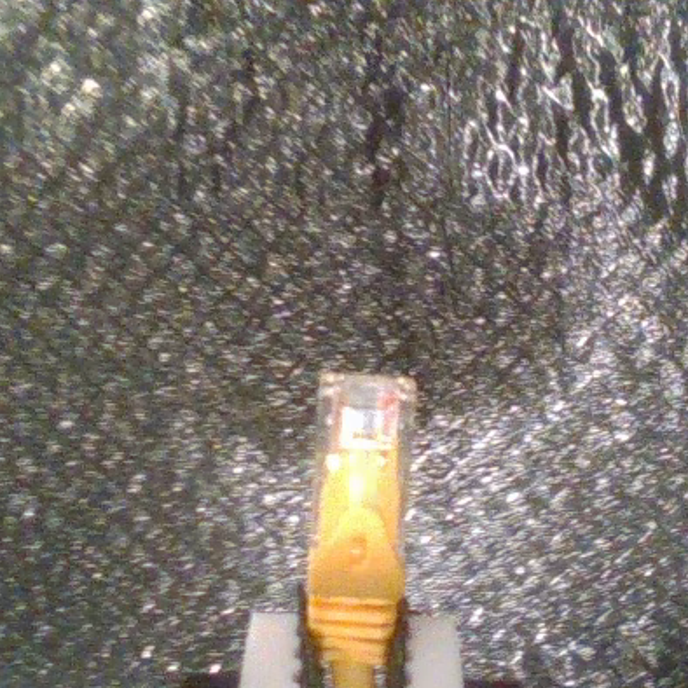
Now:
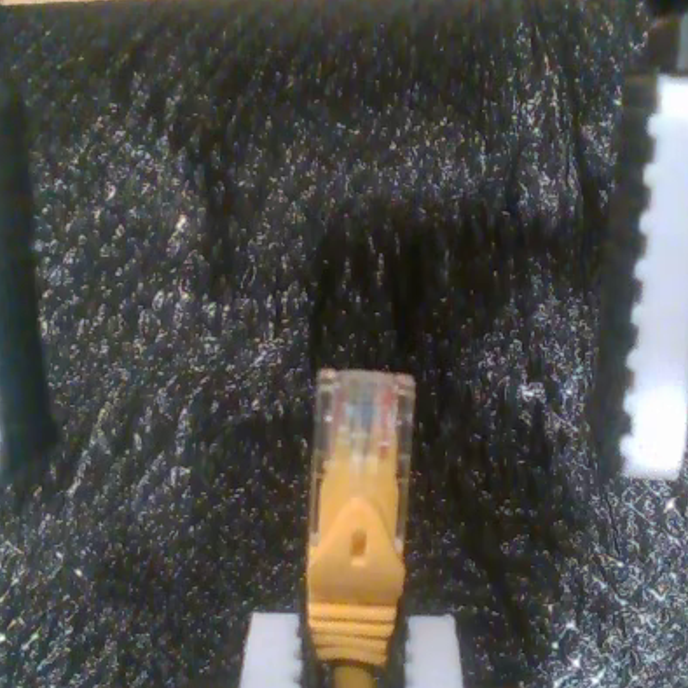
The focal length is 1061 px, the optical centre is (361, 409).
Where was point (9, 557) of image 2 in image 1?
out of view
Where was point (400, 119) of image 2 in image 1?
out of view
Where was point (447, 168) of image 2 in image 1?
out of view
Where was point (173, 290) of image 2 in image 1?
out of view
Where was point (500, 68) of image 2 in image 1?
out of view
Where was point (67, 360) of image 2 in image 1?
out of view
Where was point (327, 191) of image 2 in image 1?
out of view
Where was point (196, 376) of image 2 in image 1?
out of view
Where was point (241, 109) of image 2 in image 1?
out of view
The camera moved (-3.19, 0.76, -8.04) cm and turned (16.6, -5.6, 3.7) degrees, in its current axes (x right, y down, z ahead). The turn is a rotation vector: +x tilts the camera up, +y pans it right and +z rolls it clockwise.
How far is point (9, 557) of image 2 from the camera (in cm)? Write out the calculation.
In image 1: out of view, so can't triangulate
Depth by eye ≈ 39.0 cm
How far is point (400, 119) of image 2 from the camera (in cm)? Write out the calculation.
In image 1: out of view, so can't triangulate
Depth by eye ≈ 38.2 cm
